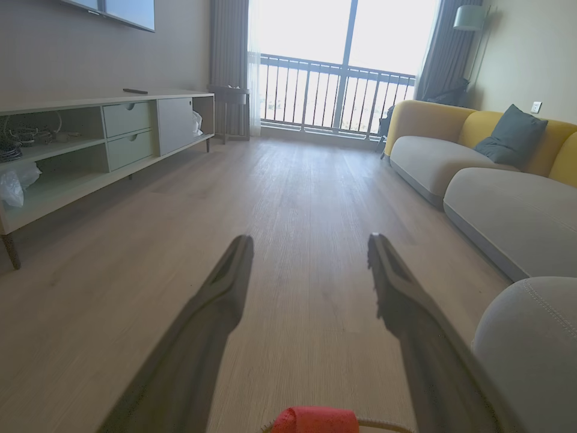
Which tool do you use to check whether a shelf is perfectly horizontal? A spirit level
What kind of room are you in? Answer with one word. Lounge
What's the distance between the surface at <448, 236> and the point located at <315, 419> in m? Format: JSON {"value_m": 1.32}
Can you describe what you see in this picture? I see a bright room with a wood-look floor, a yellow and grey sofa on the right, a low cabinet on the left, and a large window with a railing at the far end, with two gripper fingers in the foreground.
